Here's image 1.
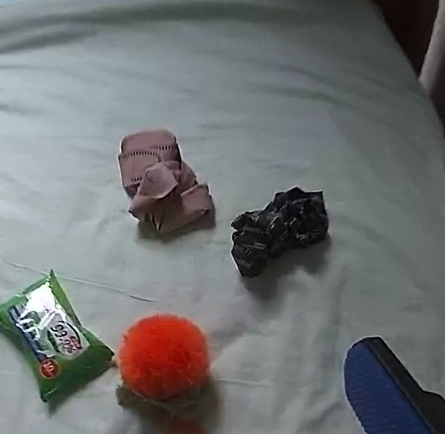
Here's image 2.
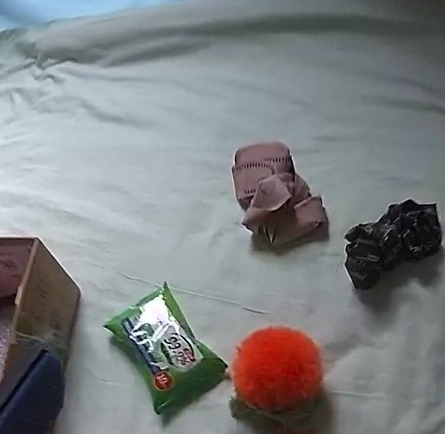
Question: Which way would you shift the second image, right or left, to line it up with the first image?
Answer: Left

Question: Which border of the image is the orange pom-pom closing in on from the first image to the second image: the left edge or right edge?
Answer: Right edge

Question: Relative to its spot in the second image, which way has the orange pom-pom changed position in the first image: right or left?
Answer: Left

